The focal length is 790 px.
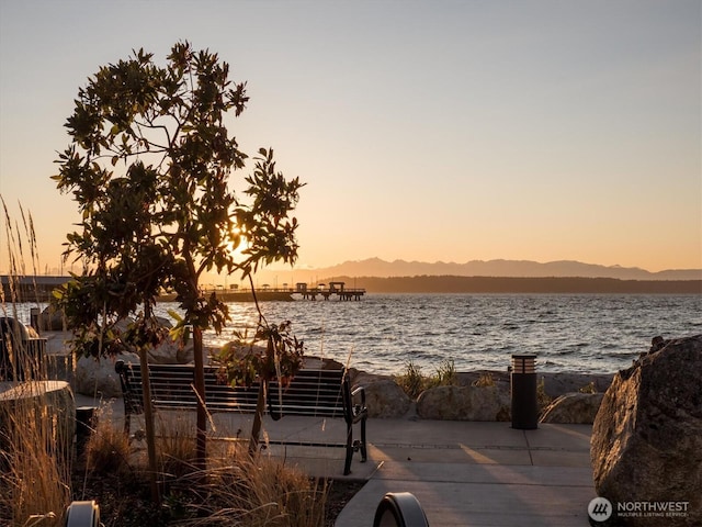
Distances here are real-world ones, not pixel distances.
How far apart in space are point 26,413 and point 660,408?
165 inches

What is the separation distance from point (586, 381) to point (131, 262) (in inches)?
448

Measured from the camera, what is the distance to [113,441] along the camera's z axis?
261 inches

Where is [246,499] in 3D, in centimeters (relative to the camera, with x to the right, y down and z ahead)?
(-69, 154, 516)

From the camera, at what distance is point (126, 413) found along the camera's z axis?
7.28 metres

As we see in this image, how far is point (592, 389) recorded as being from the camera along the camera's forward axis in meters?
12.4

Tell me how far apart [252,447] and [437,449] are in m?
3.01

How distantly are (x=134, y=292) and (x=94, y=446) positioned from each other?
209cm

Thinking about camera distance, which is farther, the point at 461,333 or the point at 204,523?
the point at 461,333

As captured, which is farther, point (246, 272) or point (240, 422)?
point (240, 422)

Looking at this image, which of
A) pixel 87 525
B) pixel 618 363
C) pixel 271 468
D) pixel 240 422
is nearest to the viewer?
pixel 87 525

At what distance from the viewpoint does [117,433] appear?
268 inches

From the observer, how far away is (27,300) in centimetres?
585

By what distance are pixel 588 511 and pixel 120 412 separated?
6.61 m

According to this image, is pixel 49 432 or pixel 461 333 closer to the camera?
pixel 49 432

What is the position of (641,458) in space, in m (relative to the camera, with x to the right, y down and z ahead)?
(1.88, 1.26, 5.10)

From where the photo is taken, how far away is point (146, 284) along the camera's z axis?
5.28 metres

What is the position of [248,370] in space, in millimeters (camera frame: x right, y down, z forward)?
(-729, 760, 5598)

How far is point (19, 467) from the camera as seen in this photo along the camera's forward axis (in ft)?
16.6

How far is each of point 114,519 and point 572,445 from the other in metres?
4.75

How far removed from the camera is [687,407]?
4973 mm

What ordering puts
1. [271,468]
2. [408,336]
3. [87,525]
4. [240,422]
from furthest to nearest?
[408,336] → [240,422] → [271,468] → [87,525]

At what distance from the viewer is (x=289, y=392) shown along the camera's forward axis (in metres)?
8.04
